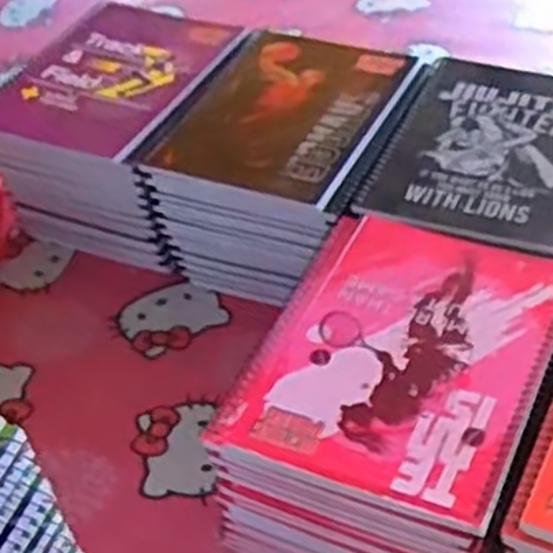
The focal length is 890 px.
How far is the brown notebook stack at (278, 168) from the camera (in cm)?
72.5
